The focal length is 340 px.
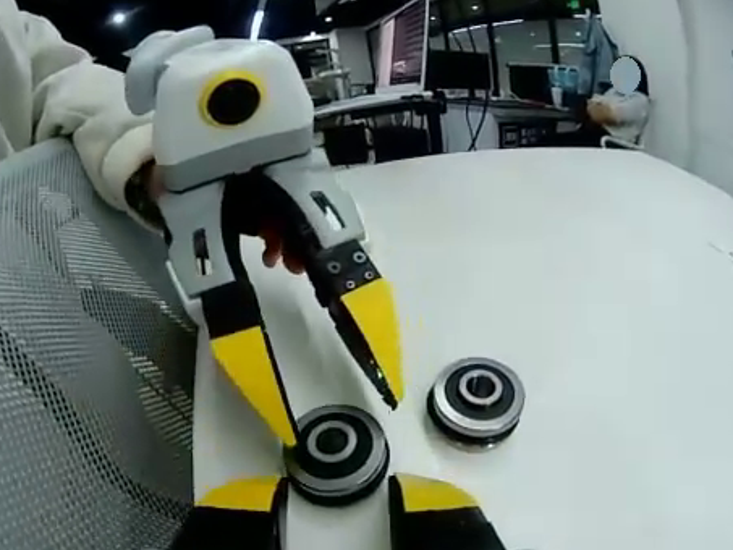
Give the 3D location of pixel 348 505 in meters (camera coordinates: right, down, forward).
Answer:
(-0.005, 0.090, 0.113)

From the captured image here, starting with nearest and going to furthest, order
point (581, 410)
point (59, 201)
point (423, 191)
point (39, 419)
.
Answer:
1. point (39, 419)
2. point (581, 410)
3. point (59, 201)
4. point (423, 191)

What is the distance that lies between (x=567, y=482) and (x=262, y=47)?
22.2cm

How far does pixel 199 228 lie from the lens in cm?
14.0

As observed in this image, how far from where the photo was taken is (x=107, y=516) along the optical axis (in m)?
0.095

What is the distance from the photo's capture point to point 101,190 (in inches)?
8.19

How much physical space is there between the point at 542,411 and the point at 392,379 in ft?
0.272

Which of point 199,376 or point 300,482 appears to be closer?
point 300,482

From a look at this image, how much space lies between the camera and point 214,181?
6.01 inches

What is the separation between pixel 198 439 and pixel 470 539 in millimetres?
142

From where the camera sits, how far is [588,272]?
0.239 metres

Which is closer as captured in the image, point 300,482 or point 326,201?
point 300,482

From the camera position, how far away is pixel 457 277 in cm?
24.8

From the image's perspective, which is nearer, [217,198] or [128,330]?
[217,198]

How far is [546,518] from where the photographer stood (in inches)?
3.78

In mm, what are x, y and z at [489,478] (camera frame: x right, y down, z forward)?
(54, 81, 117)

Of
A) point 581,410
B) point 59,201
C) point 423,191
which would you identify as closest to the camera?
point 581,410

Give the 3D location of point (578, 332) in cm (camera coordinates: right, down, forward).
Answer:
(13.4, 3.1, 18.4)

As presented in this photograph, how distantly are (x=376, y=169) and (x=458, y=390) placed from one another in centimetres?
47.0

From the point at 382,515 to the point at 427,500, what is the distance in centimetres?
4.3

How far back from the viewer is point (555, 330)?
18.8cm

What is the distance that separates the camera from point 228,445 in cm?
14.2

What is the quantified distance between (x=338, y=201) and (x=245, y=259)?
7.50 inches
